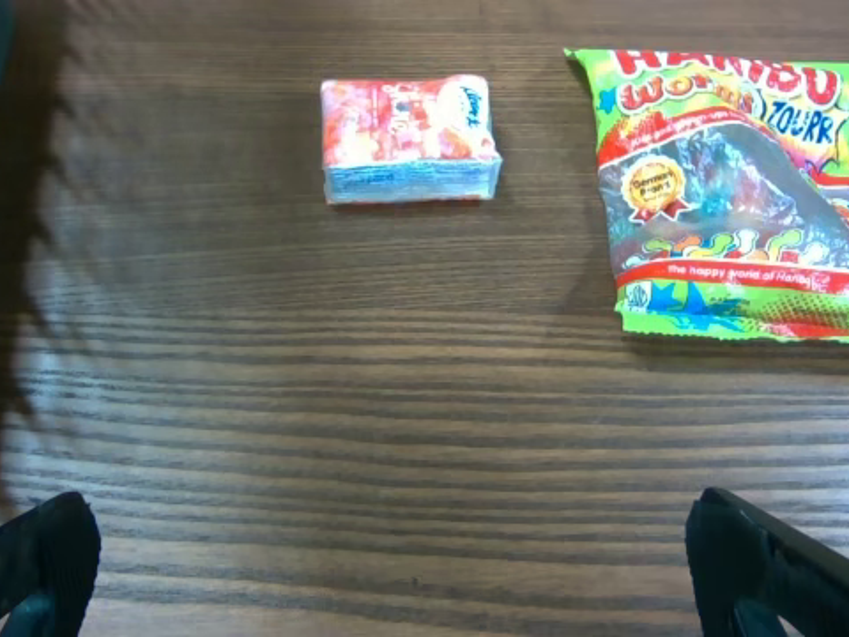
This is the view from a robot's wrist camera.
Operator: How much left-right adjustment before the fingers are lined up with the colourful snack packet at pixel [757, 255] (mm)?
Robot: right by 133 mm
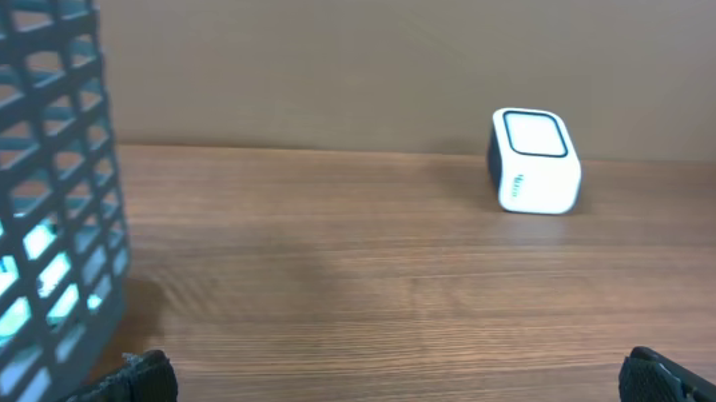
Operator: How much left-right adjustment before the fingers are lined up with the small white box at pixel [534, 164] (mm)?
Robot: right by 149 mm
